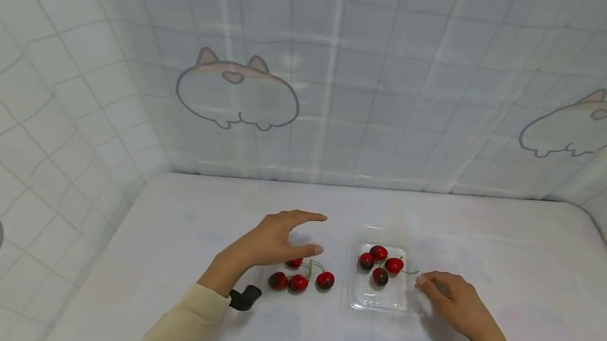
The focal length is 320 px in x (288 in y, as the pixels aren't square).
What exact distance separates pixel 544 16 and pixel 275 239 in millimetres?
489

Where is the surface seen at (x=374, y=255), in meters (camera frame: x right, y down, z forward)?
(0.133, 0.176, 0.591)

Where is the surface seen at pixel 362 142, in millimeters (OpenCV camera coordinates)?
(115, -60, 620)

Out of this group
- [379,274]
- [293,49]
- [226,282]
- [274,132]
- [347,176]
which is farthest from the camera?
[347,176]

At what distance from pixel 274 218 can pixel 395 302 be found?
270 millimetres

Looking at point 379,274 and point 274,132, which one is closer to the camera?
point 379,274

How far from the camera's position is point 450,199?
720mm

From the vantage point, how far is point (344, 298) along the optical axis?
557 mm

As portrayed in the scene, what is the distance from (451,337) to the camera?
50.2 cm

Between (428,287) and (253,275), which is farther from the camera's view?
(253,275)

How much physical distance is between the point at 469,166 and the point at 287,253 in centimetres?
43.9

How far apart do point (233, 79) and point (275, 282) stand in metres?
0.386

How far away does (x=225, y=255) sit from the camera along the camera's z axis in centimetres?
46.5

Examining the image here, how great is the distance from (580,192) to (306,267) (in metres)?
0.635

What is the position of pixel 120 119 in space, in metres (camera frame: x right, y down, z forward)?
(-0.333, -0.103, 0.633)

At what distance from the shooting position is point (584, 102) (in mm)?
483

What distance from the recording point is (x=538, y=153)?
23.05 inches

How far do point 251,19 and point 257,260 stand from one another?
370mm

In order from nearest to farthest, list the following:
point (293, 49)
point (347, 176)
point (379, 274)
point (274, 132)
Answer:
1. point (293, 49)
2. point (379, 274)
3. point (274, 132)
4. point (347, 176)

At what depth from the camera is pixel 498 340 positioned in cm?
41.8

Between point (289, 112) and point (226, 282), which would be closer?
point (226, 282)

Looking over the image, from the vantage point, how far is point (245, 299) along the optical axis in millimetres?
479

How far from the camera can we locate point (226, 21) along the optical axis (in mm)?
469
